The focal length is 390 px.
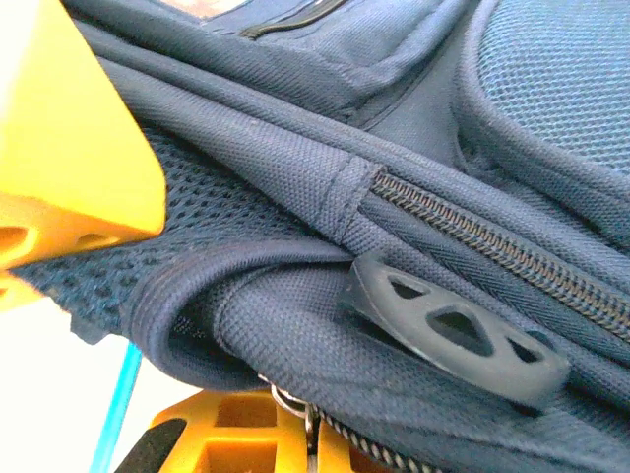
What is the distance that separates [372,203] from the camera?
0.264 ft

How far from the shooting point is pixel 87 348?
0.616ft

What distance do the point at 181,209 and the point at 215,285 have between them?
0.024 m

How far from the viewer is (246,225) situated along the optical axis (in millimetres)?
80

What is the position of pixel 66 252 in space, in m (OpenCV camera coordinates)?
(-0.040, 0.003, 0.063)

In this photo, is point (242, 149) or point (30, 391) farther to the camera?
point (30, 391)

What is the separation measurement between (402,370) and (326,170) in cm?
4.4

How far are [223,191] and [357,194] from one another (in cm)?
2.9

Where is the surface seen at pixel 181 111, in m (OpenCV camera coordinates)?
(-0.030, -0.028, 0.089)

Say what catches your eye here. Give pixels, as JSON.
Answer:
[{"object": "bag", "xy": [295, 325]}]

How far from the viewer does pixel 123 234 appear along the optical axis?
6.4 cm

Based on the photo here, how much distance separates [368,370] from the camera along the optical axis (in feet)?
0.169

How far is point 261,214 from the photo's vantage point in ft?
0.277

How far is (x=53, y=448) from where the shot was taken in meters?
0.171

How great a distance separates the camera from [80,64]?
0.055 m

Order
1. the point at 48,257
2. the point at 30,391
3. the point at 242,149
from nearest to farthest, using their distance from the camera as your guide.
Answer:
the point at 48,257, the point at 242,149, the point at 30,391

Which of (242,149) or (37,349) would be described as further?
(37,349)
